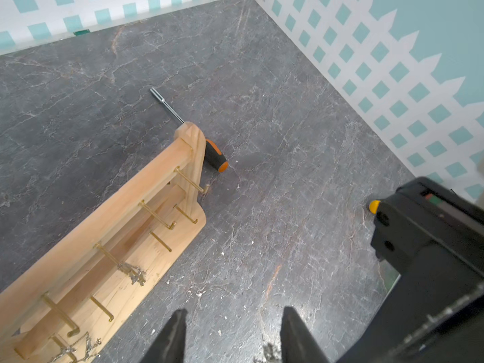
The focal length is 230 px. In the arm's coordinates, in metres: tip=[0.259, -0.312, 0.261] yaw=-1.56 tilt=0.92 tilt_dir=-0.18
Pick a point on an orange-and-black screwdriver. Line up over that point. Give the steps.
Orange-and-black screwdriver: pixel (215, 158)
Spot straight below the gripper: (190, 312)
Error right in the picture ≈ 0.021 m
Error up in the picture ≈ 0.219 m
Picture right, in the arm's axes = (cos(yaw), sin(yaw)) = (cos(-1.56), sin(-1.56)) = (0.011, -1.000)
Picture up, in the arm's axes = (-sin(yaw), cos(yaw)) = (1.000, 0.011)
Move = error right × picture right + error up × picture up = 0.021 × (0.011, -1.000) + 0.219 × (1.000, 0.011) = (0.219, -0.019) m
Goal = tip + move = (0.259, -0.312) + (0.219, -0.019) = (0.478, -0.331) m
Distance to move = √(0.219² + (-0.019)²) = 0.220 m
Lined up before the move (within 0.02 m)? 0.220 ≥ 0.02, so no
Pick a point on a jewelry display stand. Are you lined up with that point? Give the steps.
Jewelry display stand: pixel (102, 242)
Spot straight below the gripper: (190, 312)
Error right in the picture ≈ -0.079 m
Error up in the picture ≈ 0.045 m
Picture right, in the arm's axes = (cos(yaw), sin(yaw)) = (cos(-1.56), sin(-1.56)) = (0.011, -1.000)
Picture up, in the arm's axes = (-sin(yaw), cos(yaw)) = (1.000, 0.011)
Move = error right × picture right + error up × picture up = -0.079 × (0.011, -1.000) + 0.045 × (1.000, 0.011) = (0.044, 0.079) m
Goal = tip + move = (0.259, -0.312) + (0.044, 0.079) = (0.303, -0.233) m
Distance to move = √(0.044² + 0.079²) = 0.090 m
Lined up (within 0.02 m)? 0.090 ≥ 0.02, so no
